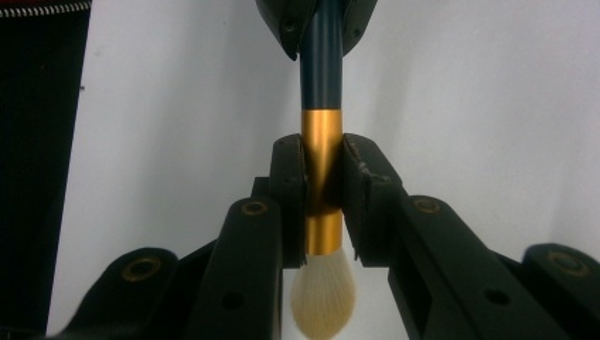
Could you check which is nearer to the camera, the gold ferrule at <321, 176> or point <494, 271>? Point <494, 271>.
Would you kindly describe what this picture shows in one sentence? Black gripper fingers hold a makeup brush with a dark handle, a gold ferrule and pale bristles in front of a plain whitish surface, with some black material with a zip at the left.
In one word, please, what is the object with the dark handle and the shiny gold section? Brush
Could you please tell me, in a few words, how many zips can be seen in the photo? One zip
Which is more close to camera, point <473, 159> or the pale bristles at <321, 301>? The pale bristles at <321, 301>.
